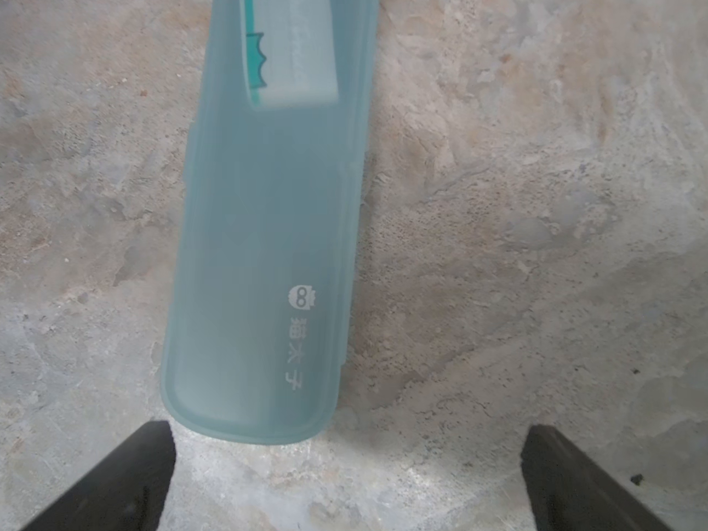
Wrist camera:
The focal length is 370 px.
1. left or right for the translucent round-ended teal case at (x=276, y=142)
left
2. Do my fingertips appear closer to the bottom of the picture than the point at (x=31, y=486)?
no
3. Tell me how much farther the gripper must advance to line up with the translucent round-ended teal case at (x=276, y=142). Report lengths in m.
0.101
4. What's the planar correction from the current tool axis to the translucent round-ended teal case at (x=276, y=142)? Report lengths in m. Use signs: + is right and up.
-0.034, 0.044
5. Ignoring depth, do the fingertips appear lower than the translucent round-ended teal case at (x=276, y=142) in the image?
yes
